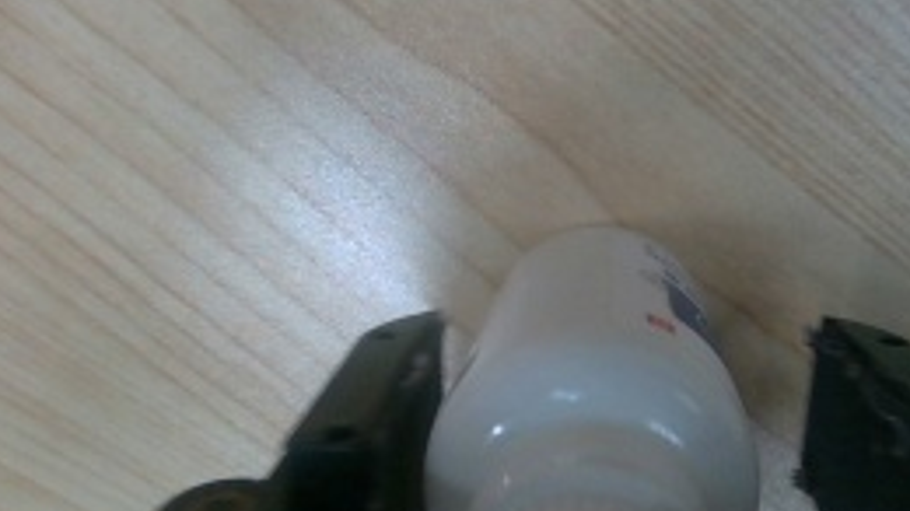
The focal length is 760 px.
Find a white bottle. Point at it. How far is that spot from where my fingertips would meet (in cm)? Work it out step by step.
Where the fingertips would meet: pixel (611, 397), depth ≈ 11.2 cm
White bottle: pixel (593, 442), depth ≈ 6.4 cm
Forward = object depth - fingertip depth = 6.4 - 11.2 = -4.8 cm
Right of the fingertips ≈ -0.5 cm
Down from the fingertips ≈ 0.0 cm
Straight-line distance = √(forward² + right² + down²) = √((-4.8)² + (-0.5)² + 0.0²) = 4.8 cm
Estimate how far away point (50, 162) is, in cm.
11.2
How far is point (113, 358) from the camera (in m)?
0.123
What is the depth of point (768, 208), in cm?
10.7
